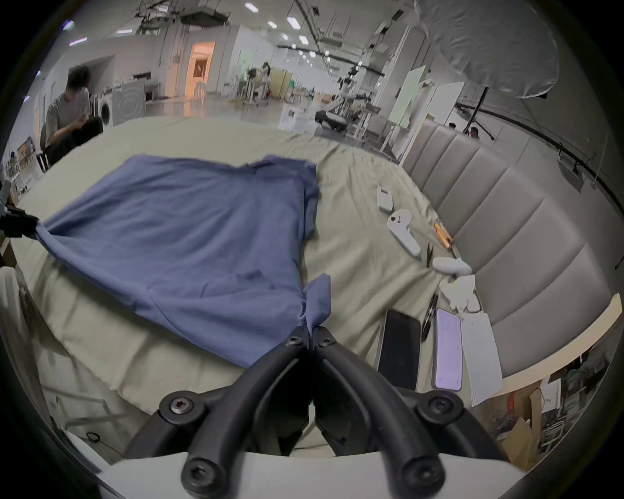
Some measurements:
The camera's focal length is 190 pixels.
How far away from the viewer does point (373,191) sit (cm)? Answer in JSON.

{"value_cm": 57.7}

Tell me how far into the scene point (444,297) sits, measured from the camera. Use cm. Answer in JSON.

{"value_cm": 34.0}

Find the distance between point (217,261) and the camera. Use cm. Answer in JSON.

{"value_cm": 25.7}

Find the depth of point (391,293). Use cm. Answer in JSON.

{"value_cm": 31.6}

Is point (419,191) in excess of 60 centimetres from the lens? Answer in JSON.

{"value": true}

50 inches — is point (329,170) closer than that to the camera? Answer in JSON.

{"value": true}

